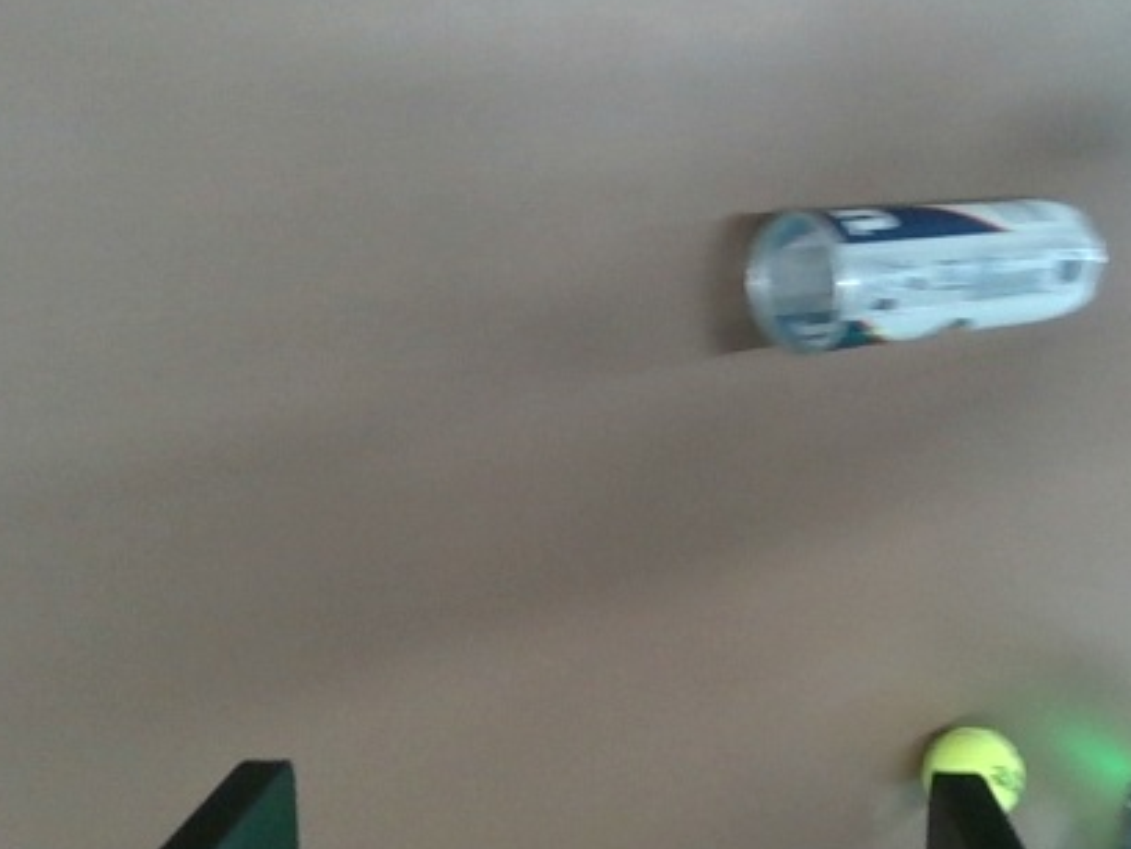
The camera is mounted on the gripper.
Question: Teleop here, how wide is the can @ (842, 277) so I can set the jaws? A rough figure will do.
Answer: 7 cm.

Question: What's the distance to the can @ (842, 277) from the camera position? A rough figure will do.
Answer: 54 cm.

